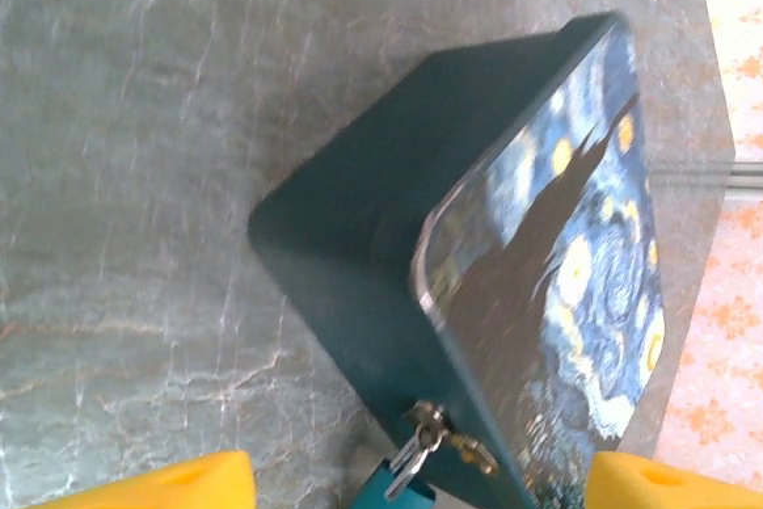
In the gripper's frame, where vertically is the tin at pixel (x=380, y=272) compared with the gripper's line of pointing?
Up: 2.3 cm
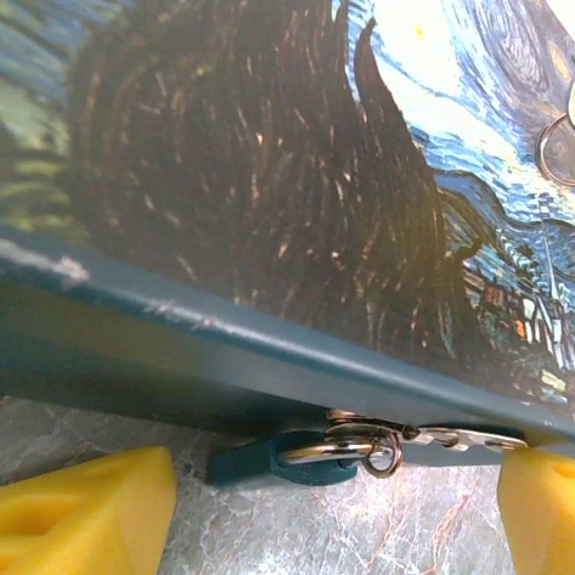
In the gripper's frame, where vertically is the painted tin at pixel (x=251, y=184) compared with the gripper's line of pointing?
Up: 6.1 cm
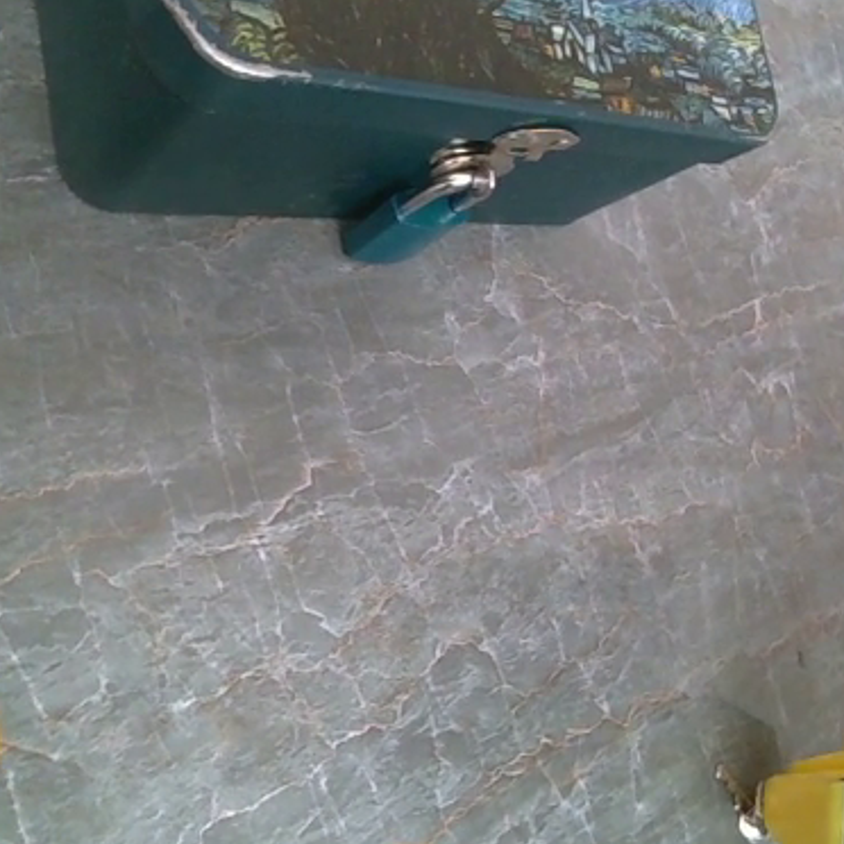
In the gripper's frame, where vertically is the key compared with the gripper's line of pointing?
Down: 18.1 cm
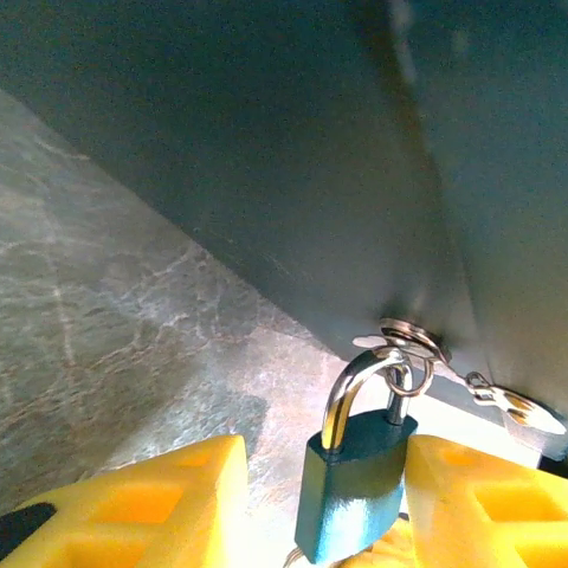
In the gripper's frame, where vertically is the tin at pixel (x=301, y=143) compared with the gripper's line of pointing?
Up: 6.4 cm
